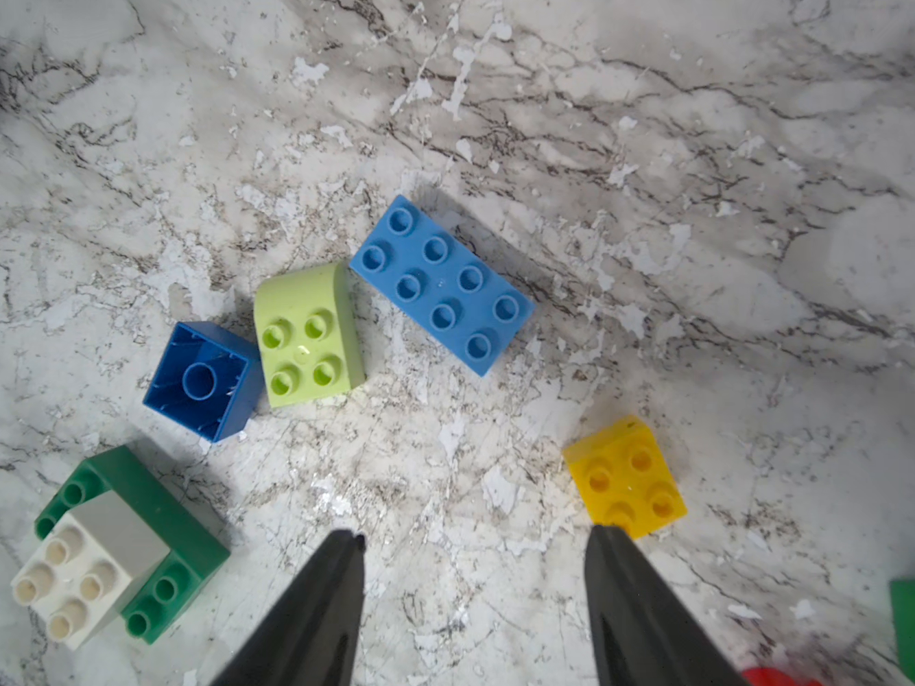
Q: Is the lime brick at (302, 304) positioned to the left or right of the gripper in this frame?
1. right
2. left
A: 2
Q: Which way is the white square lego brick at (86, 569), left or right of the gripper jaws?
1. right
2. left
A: 2
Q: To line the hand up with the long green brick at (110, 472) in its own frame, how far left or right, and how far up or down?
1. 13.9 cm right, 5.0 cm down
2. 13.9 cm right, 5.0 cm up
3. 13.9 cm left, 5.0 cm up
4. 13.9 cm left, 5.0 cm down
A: 4
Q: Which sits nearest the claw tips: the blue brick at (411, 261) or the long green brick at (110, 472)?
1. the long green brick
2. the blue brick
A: 2
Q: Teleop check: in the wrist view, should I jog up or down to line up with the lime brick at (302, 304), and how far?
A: 0.9 cm up.
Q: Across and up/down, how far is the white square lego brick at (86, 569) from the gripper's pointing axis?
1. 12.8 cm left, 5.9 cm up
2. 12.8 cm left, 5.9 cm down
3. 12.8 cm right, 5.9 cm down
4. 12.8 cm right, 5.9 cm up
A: 2
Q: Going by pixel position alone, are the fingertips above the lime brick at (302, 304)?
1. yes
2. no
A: 2
